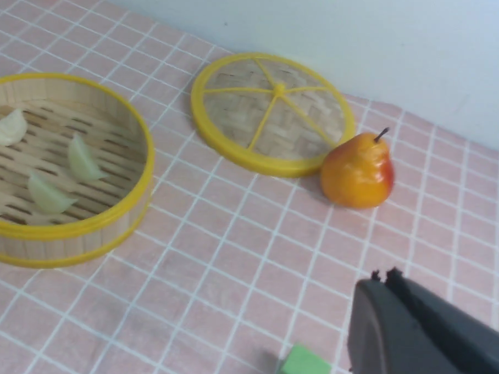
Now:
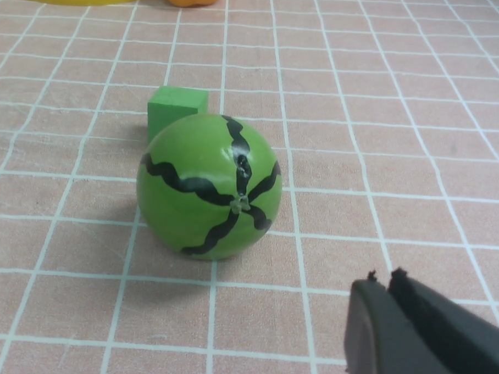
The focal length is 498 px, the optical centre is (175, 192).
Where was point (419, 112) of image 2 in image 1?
out of view
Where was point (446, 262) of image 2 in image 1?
out of view
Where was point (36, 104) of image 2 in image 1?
[194, 294]
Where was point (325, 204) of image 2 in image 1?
out of view
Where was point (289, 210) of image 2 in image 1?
out of view
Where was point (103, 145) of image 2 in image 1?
[234, 367]
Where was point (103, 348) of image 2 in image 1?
out of view
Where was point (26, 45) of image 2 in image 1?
[198, 210]
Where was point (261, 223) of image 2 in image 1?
out of view
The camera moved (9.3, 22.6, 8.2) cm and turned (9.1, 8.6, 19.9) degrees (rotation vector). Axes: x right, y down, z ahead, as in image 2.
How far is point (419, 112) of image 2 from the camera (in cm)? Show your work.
Same point in image 1: out of view, so can't triangulate
Depth ≈ 33.9 cm
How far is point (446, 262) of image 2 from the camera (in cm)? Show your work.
Same point in image 1: out of view, so can't triangulate
Depth ≈ 24.4 cm
